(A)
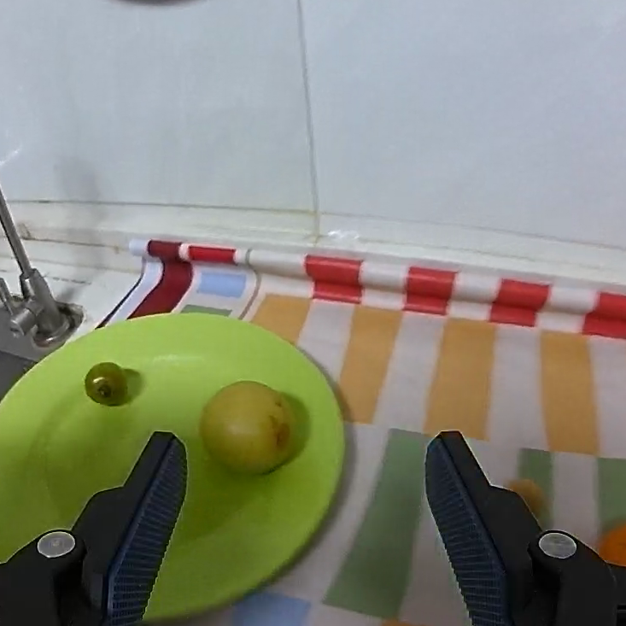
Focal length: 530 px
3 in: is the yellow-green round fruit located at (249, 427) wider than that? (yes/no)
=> no
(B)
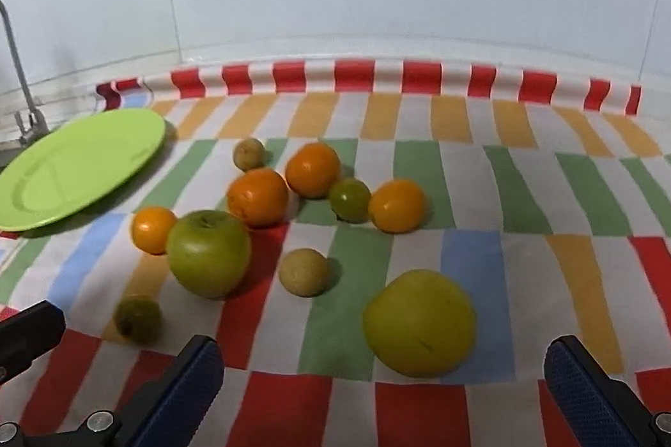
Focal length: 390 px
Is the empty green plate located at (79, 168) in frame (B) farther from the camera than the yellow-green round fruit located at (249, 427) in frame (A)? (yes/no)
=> yes
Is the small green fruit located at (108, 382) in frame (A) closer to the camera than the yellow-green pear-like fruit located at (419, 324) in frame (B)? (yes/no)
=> no
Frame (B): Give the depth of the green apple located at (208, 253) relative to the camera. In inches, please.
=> 7.4 in
